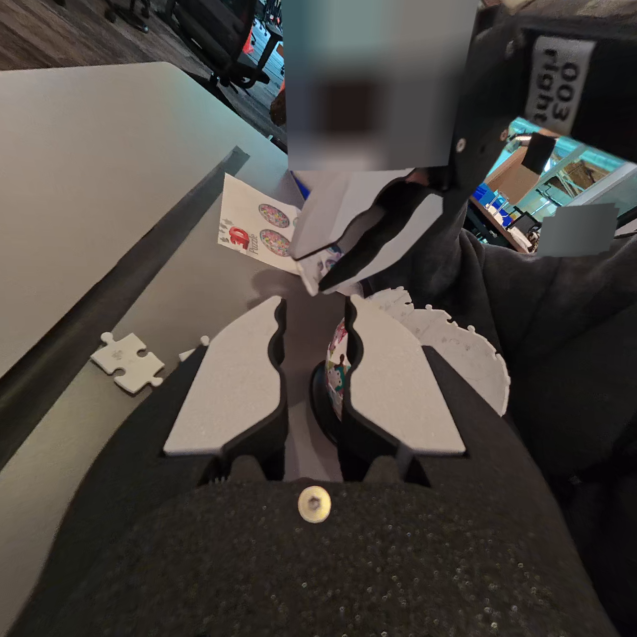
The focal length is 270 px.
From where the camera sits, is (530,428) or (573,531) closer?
(573,531)

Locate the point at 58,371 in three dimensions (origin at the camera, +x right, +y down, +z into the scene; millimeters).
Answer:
(-132, 27, 135)

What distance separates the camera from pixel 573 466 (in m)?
0.364

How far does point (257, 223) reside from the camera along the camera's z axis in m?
0.329

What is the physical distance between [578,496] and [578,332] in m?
0.218

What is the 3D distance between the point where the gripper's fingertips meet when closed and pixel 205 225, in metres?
0.187

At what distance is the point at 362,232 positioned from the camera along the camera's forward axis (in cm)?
17.1

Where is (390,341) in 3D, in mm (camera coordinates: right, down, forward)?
(26, 8, 96)

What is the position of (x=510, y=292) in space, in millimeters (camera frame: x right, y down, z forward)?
(280, -38, 389)

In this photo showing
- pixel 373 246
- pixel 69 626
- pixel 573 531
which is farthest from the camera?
pixel 573 531

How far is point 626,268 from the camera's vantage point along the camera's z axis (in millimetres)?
315

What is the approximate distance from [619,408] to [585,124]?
371 millimetres

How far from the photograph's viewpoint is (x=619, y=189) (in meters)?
3.617

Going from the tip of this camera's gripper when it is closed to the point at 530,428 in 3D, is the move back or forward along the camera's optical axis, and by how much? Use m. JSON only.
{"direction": "forward", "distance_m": 0.281}

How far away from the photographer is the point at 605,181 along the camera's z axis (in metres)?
3.686

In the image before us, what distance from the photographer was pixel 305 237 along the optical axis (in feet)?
0.416

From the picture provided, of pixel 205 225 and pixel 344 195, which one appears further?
pixel 205 225

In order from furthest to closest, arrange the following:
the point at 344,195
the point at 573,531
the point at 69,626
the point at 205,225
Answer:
the point at 573,531 → the point at 205,225 → the point at 344,195 → the point at 69,626

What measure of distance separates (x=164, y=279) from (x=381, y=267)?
161 mm

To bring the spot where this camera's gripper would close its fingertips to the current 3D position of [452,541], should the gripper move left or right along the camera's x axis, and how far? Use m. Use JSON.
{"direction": "right", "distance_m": 0.024}

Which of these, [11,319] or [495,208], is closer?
[11,319]

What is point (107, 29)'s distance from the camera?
5.918ft

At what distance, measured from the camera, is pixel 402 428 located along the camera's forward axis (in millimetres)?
66

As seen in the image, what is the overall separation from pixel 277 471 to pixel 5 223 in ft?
0.734

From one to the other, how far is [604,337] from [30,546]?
1.739ft

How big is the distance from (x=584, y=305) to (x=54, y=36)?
251.6 centimetres

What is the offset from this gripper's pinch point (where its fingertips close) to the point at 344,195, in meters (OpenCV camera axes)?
(0.013, -0.045, -0.024)
